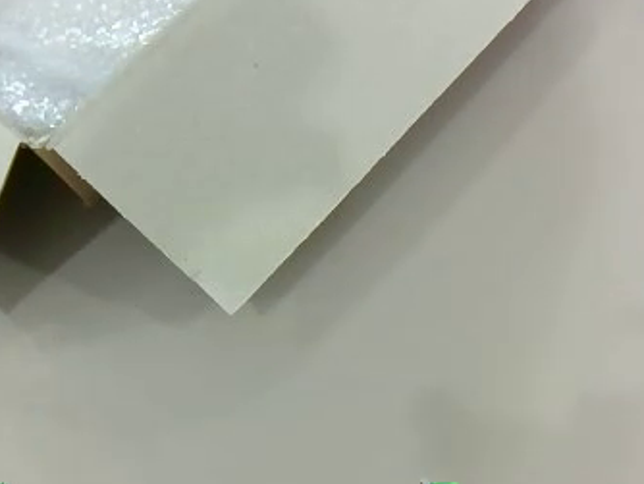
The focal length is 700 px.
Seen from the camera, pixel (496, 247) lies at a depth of 40.8 cm.
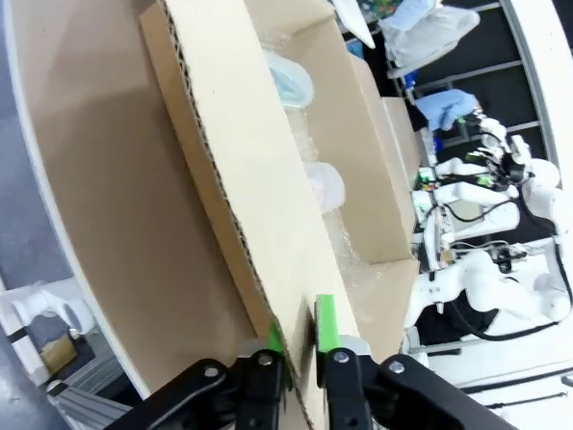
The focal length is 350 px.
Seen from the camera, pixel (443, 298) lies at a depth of 109.5 cm.
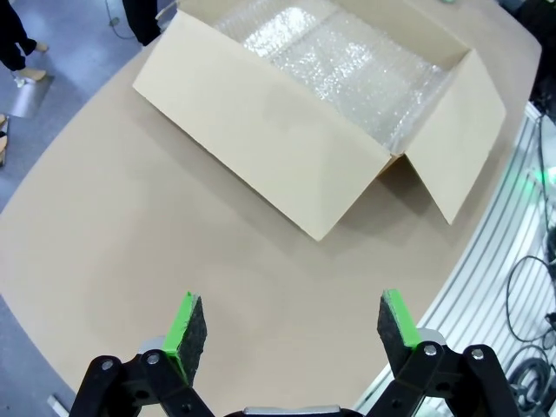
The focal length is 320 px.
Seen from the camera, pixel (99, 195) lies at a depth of 39.5 cm.
